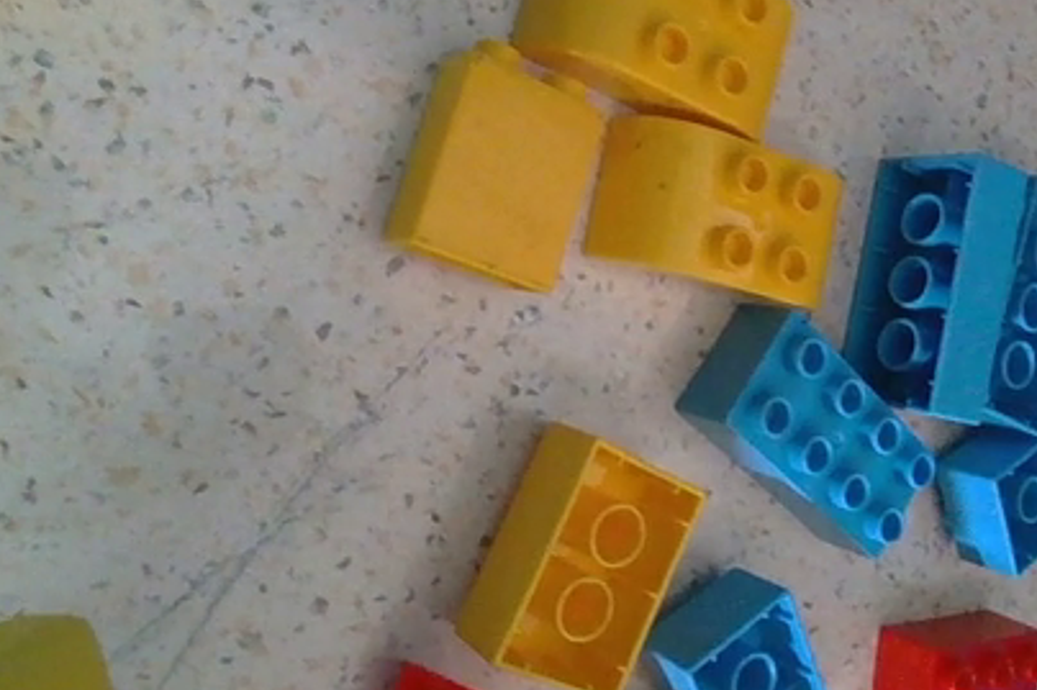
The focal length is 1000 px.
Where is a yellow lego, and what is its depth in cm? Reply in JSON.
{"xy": [565, 596], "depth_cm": 19.8}
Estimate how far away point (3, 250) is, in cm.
16.2
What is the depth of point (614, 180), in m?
0.213
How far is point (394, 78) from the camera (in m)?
0.193
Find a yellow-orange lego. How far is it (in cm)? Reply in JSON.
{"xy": [702, 203], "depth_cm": 21.0}
